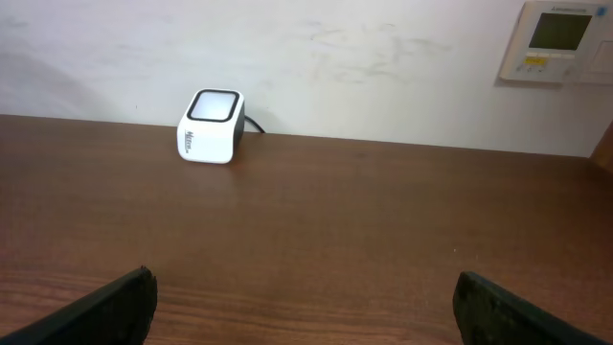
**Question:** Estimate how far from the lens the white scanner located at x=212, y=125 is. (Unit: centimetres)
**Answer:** 48.7 cm.

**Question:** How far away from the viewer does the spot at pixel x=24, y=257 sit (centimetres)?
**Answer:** 31.3 cm.

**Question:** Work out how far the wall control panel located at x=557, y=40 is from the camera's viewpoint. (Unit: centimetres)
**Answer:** 54.7 cm.

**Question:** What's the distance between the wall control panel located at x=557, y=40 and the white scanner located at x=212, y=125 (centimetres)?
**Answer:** 61.9 cm.

